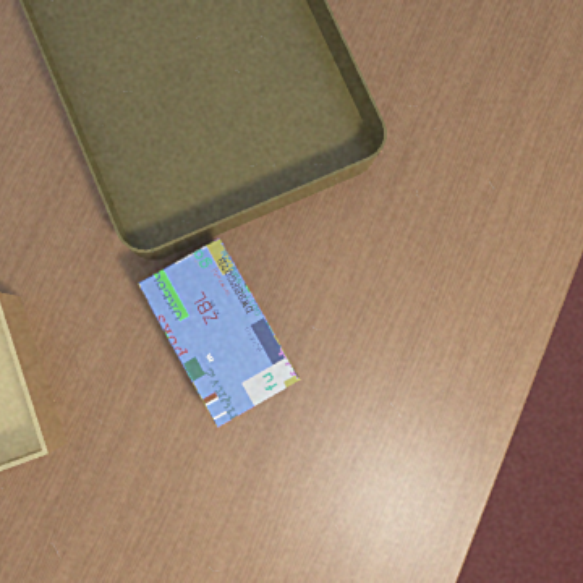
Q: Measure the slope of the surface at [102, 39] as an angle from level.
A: 0 deg
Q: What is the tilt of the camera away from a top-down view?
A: 7 deg
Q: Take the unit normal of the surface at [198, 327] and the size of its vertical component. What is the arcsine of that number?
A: 90 deg
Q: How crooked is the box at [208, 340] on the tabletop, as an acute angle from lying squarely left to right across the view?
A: 60 deg
